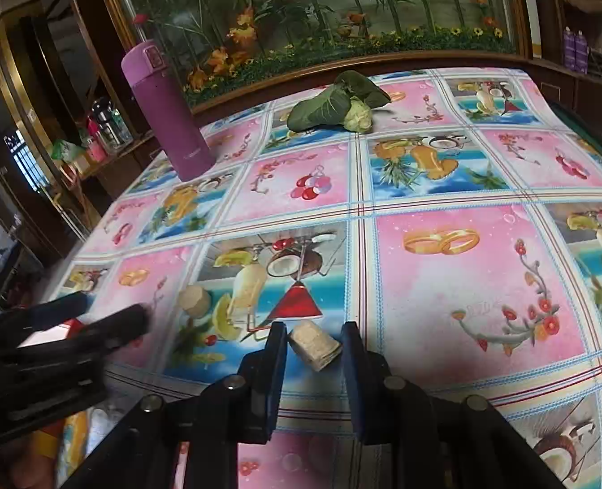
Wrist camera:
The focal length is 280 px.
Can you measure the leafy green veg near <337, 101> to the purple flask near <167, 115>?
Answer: 22.8 centimetres
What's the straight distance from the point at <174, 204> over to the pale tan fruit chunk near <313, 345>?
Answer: 30.5 centimetres
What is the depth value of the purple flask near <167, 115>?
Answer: 32.1 centimetres
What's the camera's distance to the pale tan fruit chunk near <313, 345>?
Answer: 12.1 centimetres
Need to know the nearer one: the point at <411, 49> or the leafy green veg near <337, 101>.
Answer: the leafy green veg near <337, 101>
